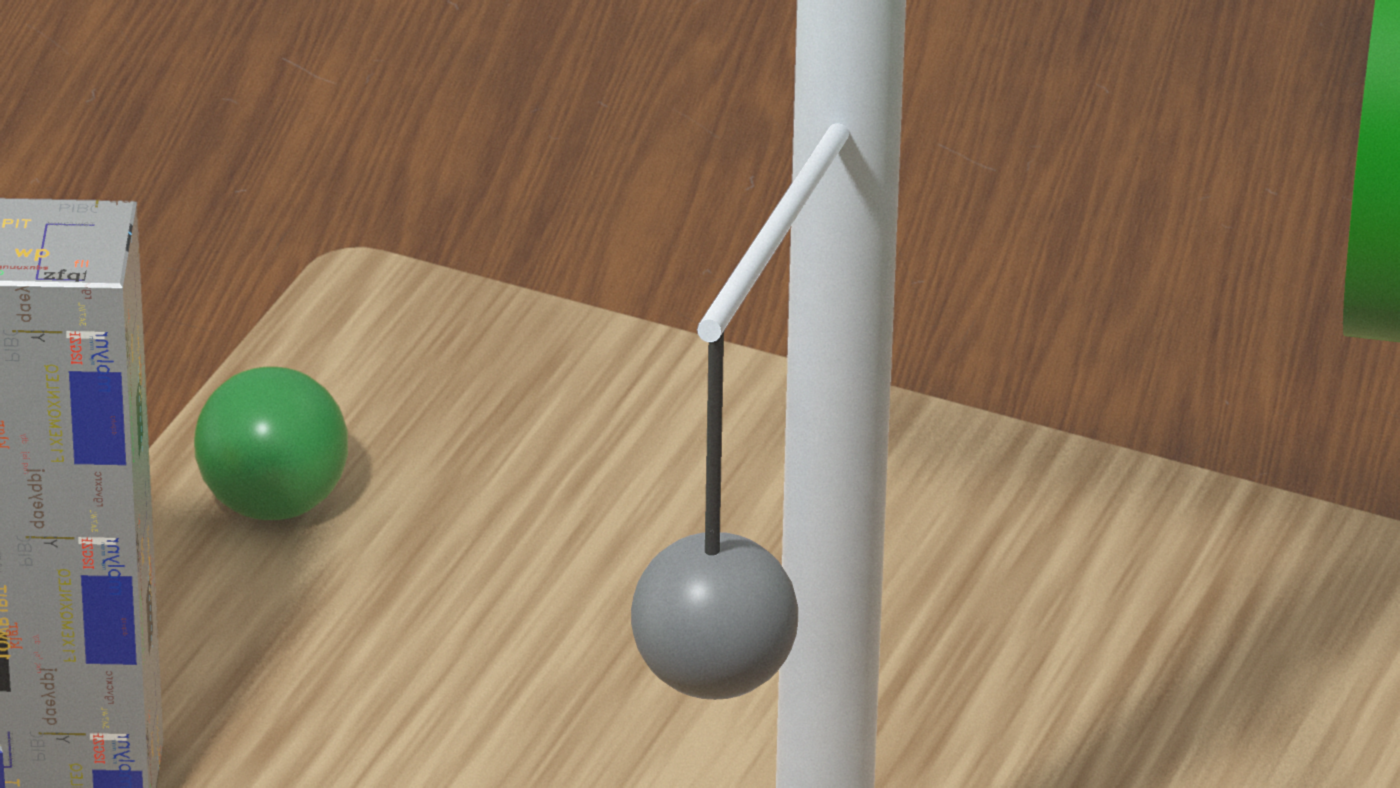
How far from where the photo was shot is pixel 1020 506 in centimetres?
177.2

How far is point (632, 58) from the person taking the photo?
196.4 cm

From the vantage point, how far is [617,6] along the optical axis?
1.990 metres

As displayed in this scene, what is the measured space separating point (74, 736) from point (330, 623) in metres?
0.117

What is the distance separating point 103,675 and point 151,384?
0.705ft

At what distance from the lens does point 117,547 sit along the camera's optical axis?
159.0 cm

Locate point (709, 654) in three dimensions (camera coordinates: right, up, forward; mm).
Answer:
(2, -56, 1306)

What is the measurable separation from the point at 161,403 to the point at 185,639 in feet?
0.376

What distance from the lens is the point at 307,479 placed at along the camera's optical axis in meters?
1.738

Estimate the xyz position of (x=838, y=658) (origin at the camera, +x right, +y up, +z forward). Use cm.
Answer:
(3.5, -6.6, 151.8)

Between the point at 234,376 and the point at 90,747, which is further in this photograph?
the point at 234,376

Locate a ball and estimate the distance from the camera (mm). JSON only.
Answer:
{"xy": [271, 443], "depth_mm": 1732}

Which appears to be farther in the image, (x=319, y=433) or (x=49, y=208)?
(x=319, y=433)

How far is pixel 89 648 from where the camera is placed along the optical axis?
5.283 ft

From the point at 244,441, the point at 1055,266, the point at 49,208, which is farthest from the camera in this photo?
the point at 1055,266

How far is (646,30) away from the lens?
1.978 meters

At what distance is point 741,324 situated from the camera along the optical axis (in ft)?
6.053

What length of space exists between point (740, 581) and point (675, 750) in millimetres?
378
